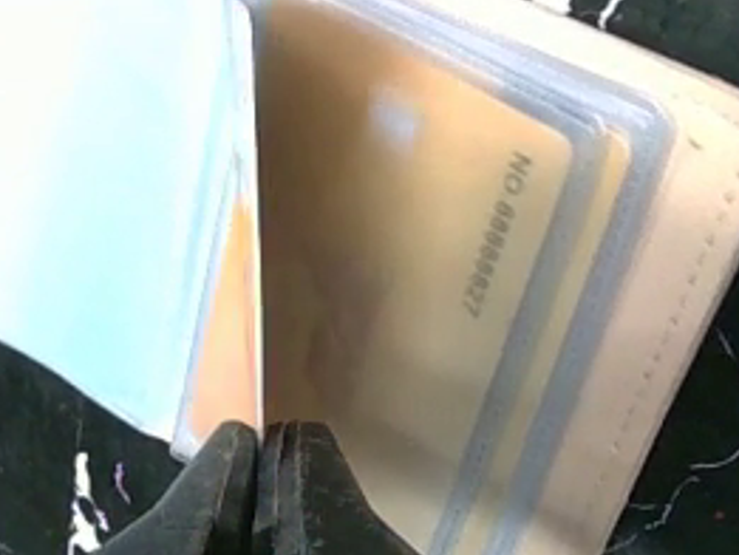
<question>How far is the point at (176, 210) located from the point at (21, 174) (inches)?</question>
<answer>1.4</answer>
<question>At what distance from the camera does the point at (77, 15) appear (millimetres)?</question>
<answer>183</answer>
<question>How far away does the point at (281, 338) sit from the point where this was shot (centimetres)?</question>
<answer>17.9</answer>
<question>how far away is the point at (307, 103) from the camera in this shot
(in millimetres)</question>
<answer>167</answer>
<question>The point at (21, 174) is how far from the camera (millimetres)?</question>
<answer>197</answer>
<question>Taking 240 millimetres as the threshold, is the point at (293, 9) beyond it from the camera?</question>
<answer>no</answer>
